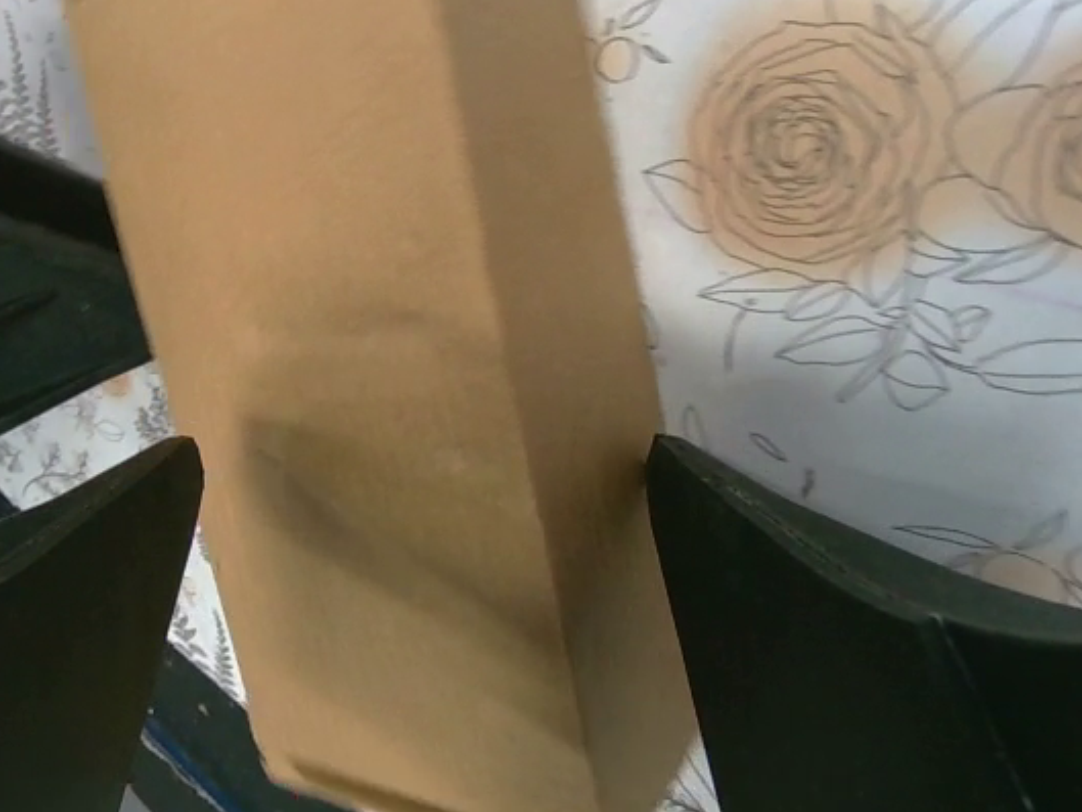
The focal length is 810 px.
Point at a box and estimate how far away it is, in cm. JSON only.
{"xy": [332, 39], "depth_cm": 12.3}
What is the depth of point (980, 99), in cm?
11.5
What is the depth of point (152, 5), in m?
0.15
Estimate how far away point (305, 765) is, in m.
0.17
